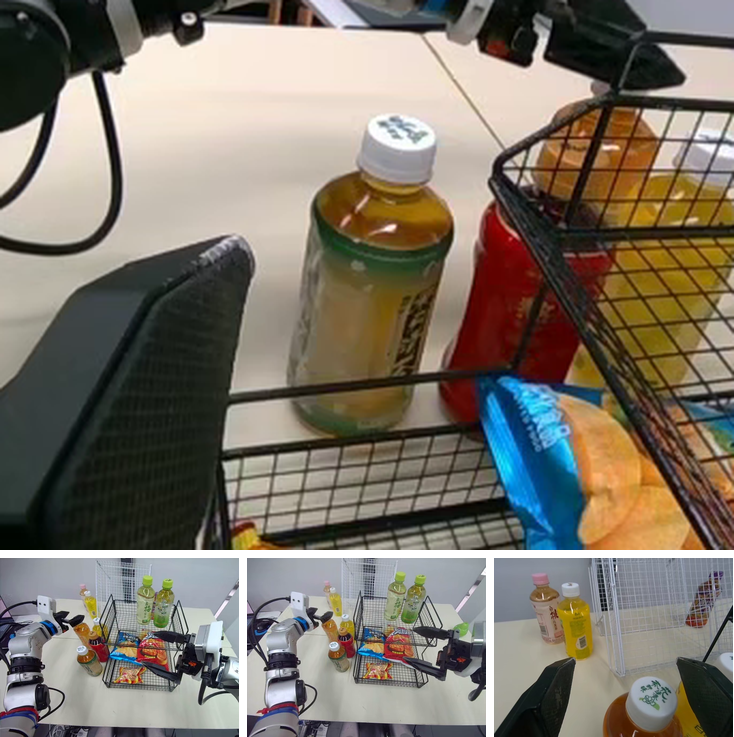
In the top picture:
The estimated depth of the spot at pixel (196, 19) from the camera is 35cm.
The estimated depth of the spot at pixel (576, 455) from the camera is 30cm.
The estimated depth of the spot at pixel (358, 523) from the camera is 36cm.
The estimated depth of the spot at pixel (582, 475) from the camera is 29cm.
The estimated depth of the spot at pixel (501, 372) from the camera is 33cm.
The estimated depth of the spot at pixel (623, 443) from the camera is 30cm.
